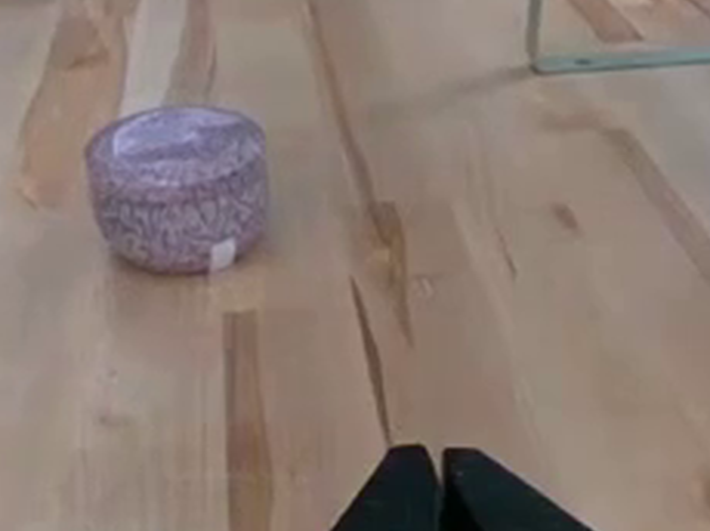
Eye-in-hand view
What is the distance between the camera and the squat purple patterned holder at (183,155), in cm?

33.6 centimeters

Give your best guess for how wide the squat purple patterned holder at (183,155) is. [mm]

58 millimeters

